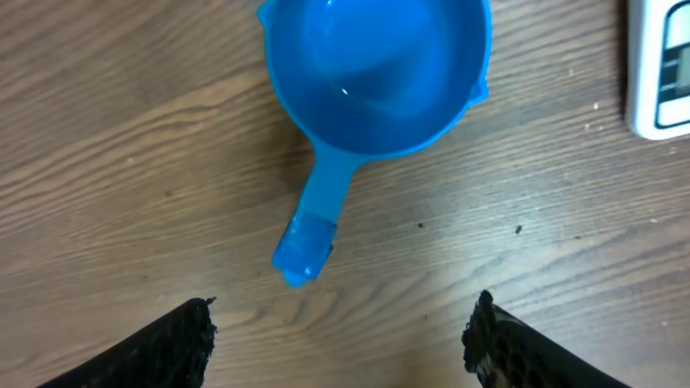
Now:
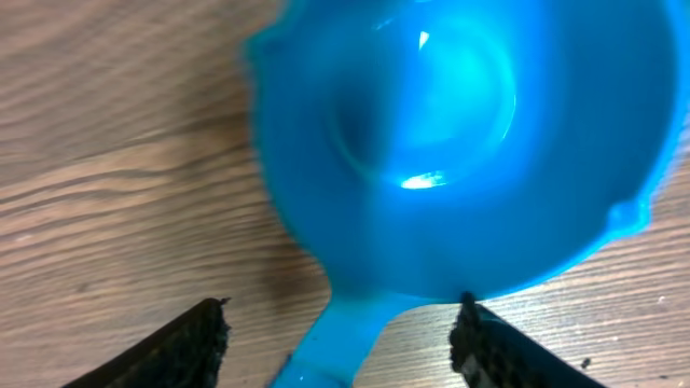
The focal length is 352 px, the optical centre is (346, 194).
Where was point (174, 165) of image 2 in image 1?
[221, 100]
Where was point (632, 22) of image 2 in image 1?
out of view
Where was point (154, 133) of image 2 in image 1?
[208, 79]
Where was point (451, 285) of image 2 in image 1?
[384, 146]
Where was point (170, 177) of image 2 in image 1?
[220, 109]
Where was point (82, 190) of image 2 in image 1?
[165, 123]
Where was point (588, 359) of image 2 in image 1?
[520, 226]
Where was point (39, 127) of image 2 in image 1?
[138, 82]
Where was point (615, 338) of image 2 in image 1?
[537, 209]
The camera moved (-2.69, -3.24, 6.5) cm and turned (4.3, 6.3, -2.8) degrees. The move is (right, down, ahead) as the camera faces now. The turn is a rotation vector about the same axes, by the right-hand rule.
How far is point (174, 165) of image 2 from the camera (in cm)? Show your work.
Match in image 1: (221, 100)
Lens distortion: small
Without the rotation = (221, 100) rotated by (-4.3, -6.3, 2.8) degrees = (183, 117)
Shift in y = 117 − 165 = -48 px
Pixels from centre = 117 − 194 = -77 px
Depth = (focal length × move down − pixels from centre × move ahead) / shift = (352 × (-3.24) − (-77) × 6.5) / (-48) = (-1140.48 − (-500.5)) / (-48) = -639.98 / (-48) = 13.3 cm
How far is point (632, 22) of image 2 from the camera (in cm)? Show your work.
Match in image 1: out of view, so can't triangulate
Estimated depth ≈ 6.7 cm
